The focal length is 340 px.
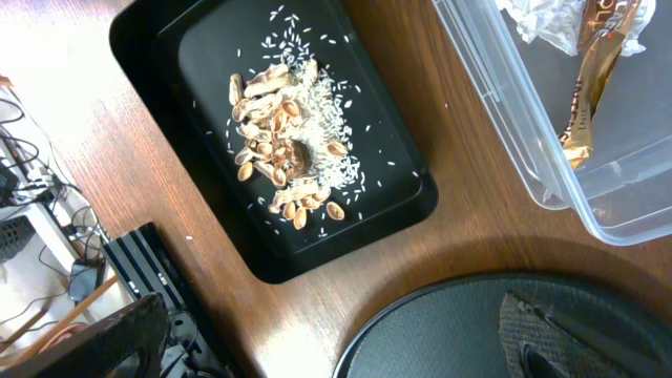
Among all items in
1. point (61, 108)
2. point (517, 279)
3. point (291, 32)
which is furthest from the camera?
point (61, 108)

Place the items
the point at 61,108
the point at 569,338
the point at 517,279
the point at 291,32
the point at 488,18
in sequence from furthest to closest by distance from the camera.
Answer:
the point at 61,108 > the point at 517,279 > the point at 291,32 > the point at 488,18 > the point at 569,338

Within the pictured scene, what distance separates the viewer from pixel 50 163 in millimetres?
1370

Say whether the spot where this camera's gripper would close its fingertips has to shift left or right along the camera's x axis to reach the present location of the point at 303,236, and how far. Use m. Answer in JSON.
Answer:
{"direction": "left", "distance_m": 0.032}

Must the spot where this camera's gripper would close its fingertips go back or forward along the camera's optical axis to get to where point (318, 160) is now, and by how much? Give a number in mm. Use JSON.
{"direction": "forward", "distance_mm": 223}

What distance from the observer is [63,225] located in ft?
4.816

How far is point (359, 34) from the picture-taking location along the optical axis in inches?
11.38

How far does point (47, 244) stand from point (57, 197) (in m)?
0.233

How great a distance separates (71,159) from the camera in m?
0.368

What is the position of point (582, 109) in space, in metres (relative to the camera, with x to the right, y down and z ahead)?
(0.178, -0.058, 0.245)

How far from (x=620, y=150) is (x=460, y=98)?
13.7 centimetres

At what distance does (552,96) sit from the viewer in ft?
0.904

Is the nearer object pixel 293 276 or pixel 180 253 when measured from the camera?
pixel 293 276

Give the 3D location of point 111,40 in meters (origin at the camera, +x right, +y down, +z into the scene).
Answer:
(-0.192, -0.127, 0.288)

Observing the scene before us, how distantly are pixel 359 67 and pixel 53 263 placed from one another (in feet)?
6.211

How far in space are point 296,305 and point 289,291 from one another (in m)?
0.018

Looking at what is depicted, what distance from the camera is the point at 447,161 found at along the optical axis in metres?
0.306

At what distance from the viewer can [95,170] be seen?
14.47 inches

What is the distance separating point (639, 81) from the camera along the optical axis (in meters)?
0.264

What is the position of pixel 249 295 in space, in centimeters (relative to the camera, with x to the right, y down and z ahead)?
(-9.7, 11.8, 37.9)

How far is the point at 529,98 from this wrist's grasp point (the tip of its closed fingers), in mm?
167

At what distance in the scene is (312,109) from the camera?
0.307 m

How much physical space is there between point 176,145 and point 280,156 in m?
0.096

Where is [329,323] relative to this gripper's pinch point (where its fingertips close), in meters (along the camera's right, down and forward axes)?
(-0.007, 0.114, 0.277)

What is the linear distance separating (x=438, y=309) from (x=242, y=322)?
0.219 metres

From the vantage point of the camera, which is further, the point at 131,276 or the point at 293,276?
the point at 131,276

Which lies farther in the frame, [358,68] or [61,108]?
[61,108]
